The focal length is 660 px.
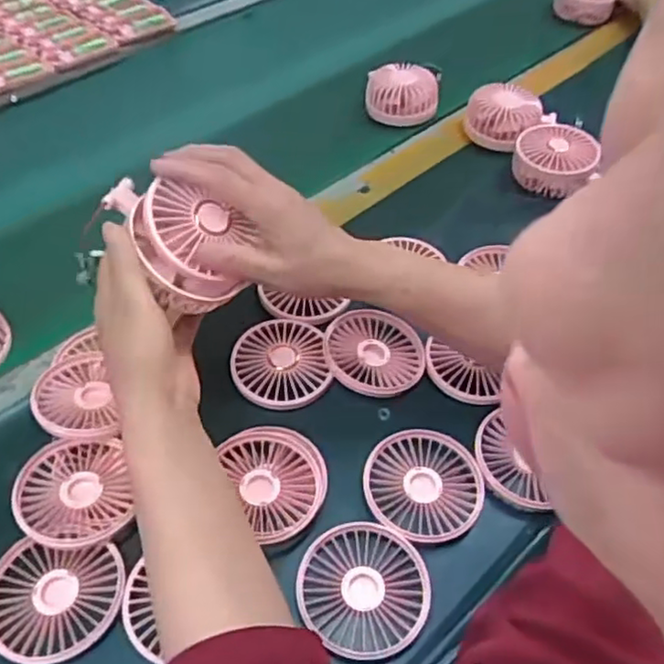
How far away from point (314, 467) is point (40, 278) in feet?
1.225

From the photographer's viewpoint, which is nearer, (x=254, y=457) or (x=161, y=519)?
(x=161, y=519)

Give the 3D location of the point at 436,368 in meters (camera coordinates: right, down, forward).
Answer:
(0.089, 0.031, 0.559)

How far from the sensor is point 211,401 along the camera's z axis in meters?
0.541

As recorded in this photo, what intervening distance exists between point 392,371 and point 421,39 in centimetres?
61.7

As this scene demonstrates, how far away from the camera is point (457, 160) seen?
750 millimetres

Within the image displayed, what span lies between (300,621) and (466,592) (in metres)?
0.121

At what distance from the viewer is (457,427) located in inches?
20.84

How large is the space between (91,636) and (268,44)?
0.818m

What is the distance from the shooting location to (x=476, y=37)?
3.251 ft

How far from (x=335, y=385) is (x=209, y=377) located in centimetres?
10.6

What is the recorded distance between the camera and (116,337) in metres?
0.394

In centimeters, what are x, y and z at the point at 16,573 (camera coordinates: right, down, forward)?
(-21.4, 16.4, 44.6)

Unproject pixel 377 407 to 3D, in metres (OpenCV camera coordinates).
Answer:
(0.037, 0.062, 0.539)

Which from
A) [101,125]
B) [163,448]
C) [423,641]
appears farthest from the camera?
[101,125]

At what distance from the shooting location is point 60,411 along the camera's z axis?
0.496 m

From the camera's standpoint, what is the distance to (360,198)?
699mm

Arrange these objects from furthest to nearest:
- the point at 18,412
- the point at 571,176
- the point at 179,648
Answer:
the point at 571,176 > the point at 18,412 > the point at 179,648

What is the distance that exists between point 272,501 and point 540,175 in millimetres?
449

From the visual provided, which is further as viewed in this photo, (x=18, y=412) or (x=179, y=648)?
(x=18, y=412)

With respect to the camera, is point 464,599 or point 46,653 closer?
point 46,653

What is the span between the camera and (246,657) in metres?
0.341

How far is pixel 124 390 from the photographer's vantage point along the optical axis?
393mm
